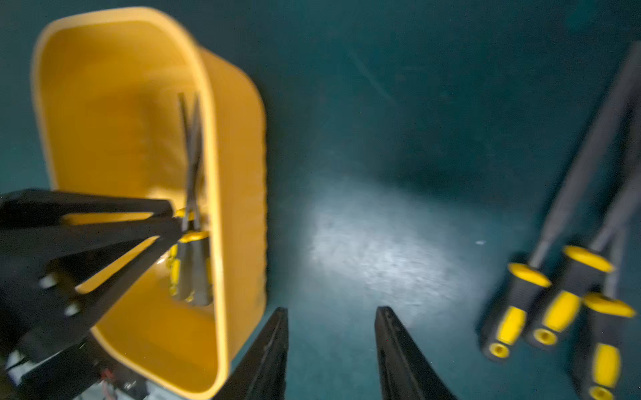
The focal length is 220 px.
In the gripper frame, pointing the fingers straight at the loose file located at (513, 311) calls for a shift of 4.7 inches right and 1.3 inches down.
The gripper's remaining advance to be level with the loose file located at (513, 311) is 1.3 inches.
